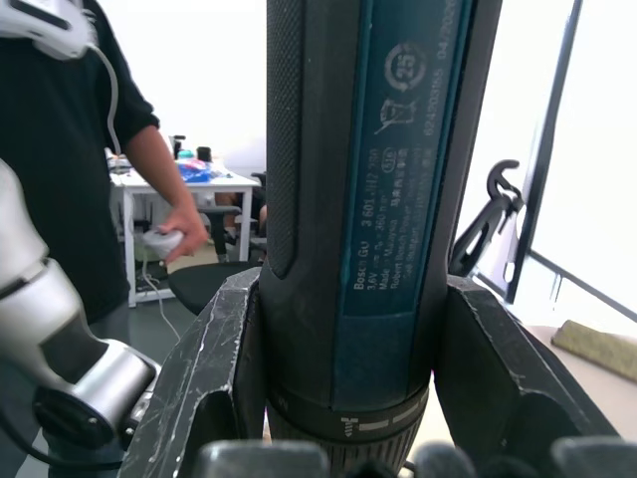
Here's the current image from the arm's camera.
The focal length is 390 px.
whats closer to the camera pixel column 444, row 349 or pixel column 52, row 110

pixel column 444, row 349

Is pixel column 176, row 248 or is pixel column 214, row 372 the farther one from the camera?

pixel column 176, row 248

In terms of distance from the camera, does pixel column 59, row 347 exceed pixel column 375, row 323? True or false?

true

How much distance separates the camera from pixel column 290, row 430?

8.2 centimeters

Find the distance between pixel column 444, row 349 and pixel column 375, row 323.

2.0 centimeters

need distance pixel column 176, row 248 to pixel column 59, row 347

41.3 centimeters

